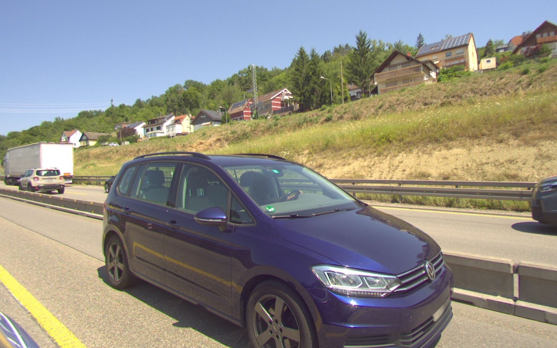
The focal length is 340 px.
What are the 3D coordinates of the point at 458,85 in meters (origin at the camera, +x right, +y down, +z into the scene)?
(18.96, -9.01, 35.27)

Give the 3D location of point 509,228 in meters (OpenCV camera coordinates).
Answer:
(5.23, 1.20, 7.67)

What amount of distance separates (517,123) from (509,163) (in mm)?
3000

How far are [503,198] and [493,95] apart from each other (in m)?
25.5

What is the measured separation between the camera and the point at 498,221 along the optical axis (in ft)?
28.4

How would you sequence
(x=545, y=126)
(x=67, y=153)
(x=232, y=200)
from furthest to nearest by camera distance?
1. (x=67, y=153)
2. (x=545, y=126)
3. (x=232, y=200)

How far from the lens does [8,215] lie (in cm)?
1237

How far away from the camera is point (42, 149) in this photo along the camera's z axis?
99.9ft

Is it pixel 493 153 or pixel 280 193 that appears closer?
pixel 280 193

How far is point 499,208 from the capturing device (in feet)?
34.6

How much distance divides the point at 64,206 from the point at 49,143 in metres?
21.8

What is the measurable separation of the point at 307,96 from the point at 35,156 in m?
46.8

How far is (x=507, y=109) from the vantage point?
1728 cm

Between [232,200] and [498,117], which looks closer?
[232,200]

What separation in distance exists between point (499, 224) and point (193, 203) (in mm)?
7132

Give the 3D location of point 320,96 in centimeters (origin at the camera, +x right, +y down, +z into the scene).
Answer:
(833, -1495, 6753)

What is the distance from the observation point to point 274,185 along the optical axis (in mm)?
4542

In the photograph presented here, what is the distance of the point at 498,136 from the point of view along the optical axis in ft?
52.9

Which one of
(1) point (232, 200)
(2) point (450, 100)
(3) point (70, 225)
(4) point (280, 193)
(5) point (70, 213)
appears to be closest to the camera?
(4) point (280, 193)

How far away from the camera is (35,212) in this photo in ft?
43.6

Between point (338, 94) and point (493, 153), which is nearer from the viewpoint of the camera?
point (493, 153)

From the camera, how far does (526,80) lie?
3011cm

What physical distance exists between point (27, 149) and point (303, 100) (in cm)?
4645
